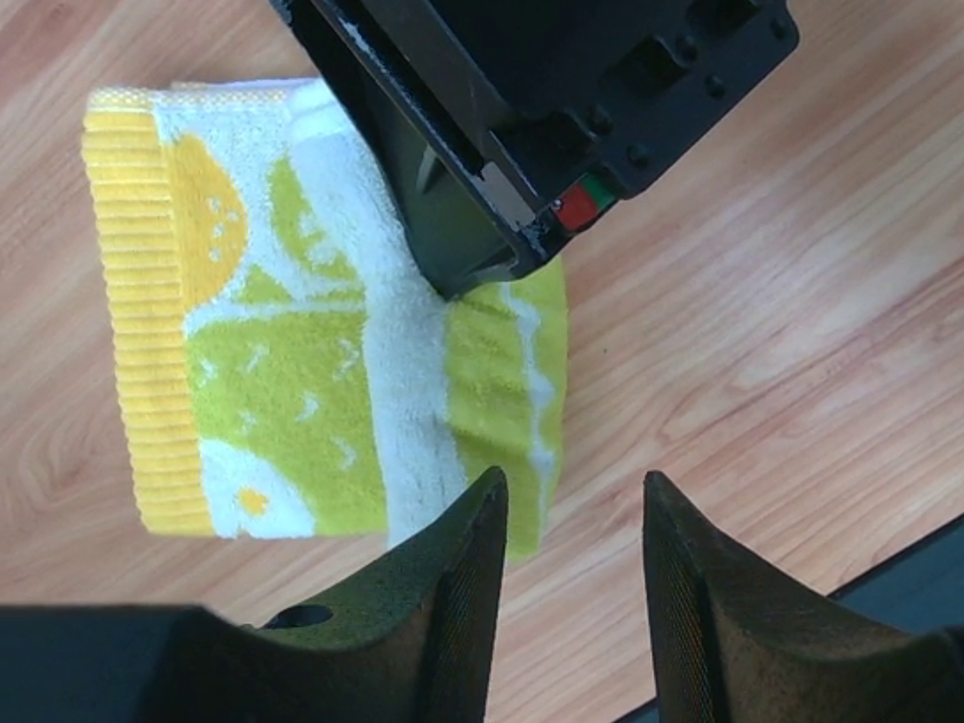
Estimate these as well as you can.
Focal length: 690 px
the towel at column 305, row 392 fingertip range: 3 in
